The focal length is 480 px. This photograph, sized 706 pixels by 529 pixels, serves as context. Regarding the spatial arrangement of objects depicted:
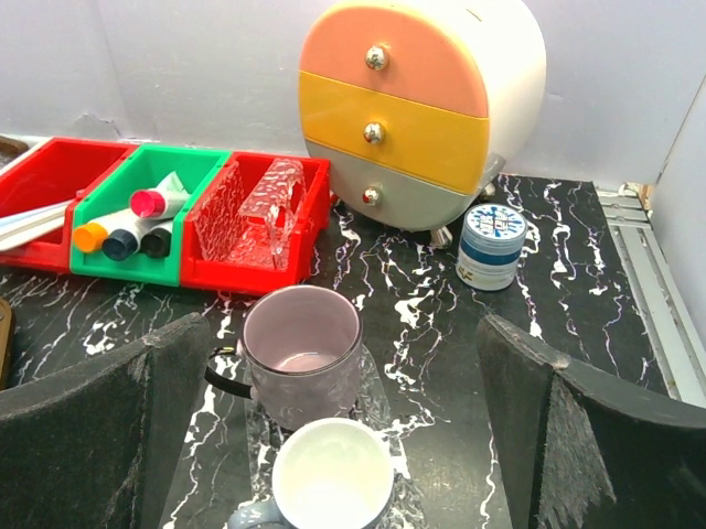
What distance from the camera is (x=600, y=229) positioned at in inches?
22.93

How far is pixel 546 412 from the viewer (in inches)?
3.67

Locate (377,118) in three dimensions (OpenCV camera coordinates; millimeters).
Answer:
(25, -148, 485)

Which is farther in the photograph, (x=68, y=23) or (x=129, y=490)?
(x=68, y=23)

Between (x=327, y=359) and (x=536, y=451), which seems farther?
(x=327, y=359)

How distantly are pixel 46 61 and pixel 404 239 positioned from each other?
1.981 feet

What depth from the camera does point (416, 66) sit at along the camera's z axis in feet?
1.419

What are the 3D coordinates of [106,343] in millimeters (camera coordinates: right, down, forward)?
(-237, 76, 463)

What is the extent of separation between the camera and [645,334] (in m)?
0.458

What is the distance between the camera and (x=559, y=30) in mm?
566

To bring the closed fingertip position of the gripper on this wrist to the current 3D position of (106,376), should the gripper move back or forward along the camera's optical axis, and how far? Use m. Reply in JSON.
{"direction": "back", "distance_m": 0.057}

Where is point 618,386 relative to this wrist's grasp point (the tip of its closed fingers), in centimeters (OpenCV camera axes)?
(5.3, 0.3, -6.3)

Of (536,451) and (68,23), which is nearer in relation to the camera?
(536,451)

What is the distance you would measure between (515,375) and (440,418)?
0.303m

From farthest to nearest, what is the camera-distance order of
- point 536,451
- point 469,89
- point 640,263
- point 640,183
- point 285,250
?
point 640,183, point 640,263, point 285,250, point 469,89, point 536,451

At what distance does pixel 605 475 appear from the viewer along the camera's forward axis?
0.071m

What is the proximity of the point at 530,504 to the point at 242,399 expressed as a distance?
1.129 feet

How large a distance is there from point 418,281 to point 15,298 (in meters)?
0.428

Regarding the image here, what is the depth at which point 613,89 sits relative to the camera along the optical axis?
1.952 ft

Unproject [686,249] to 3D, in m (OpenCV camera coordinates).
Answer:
(0.388, -0.017, 0.542)

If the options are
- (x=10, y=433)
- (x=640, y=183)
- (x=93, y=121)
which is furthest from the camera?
(x=93, y=121)

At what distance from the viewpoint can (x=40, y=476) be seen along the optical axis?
0.236 ft

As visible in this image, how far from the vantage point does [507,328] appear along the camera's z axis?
12.3 cm

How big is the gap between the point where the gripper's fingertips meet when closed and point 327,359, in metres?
0.284

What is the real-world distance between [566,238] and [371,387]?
320 millimetres

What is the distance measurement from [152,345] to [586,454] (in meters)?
0.093

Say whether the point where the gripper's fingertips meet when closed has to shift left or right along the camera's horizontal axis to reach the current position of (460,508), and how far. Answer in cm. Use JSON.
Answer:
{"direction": "right", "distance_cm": 8.2}
